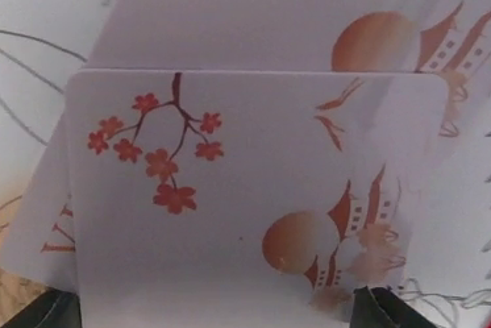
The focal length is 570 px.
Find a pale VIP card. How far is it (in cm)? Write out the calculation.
Pixel: (245, 181)
Endpoints: (77, 249), (404, 253)
Apparent size = √((404 − 77)² + (253 − 249)²) = 327 px
Physical size ≈ 5.3 cm
Distance from the camera = focal length × physical size / apparent size = 570 × 5.3 / 327 = 9.2 cm
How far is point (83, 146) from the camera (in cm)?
8.1
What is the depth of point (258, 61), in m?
0.079
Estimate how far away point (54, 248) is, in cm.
8.9
